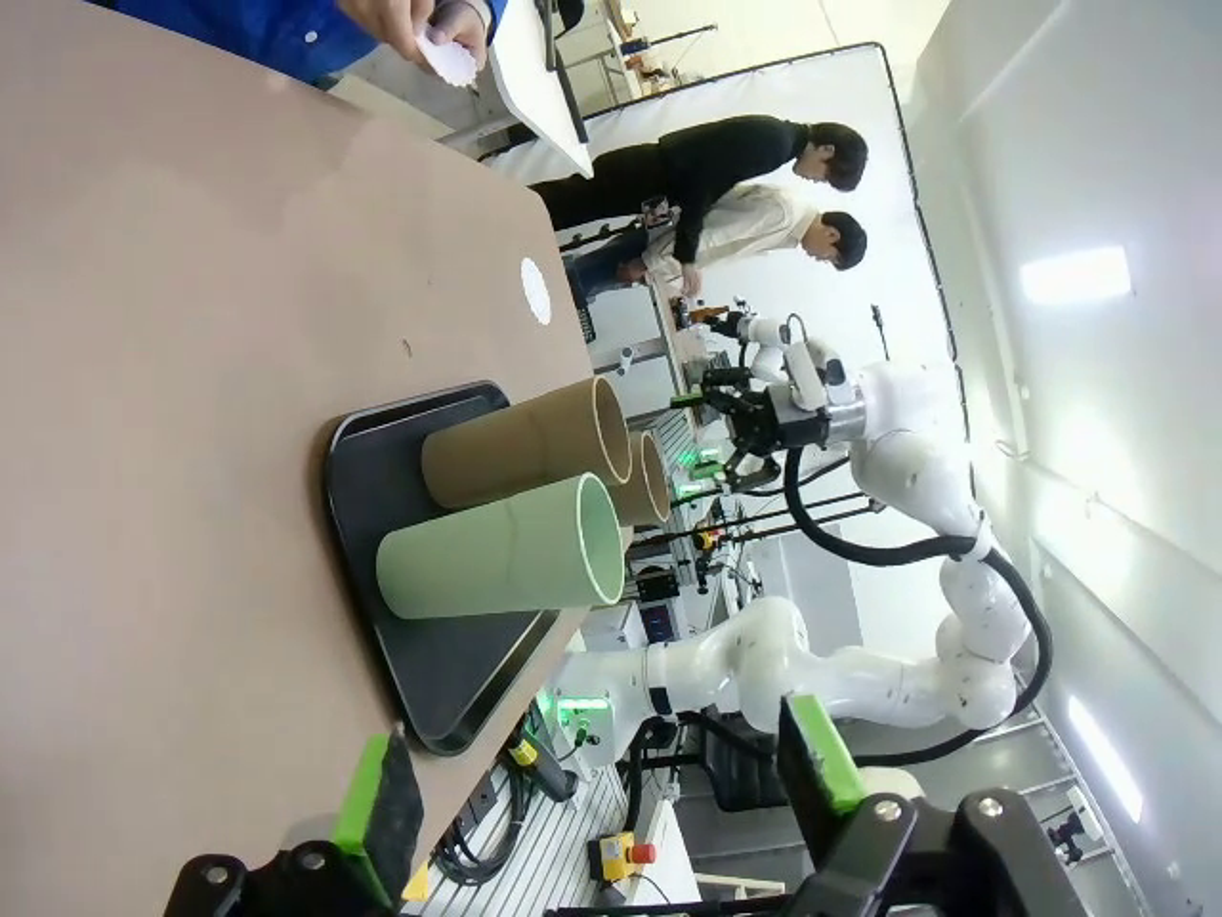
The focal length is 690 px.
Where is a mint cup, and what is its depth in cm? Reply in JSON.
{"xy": [537, 549], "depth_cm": 40.5}
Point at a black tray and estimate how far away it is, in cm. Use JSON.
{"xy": [451, 667], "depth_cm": 52.8}
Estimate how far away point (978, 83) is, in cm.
316.4
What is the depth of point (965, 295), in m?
4.098
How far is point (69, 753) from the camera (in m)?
0.204
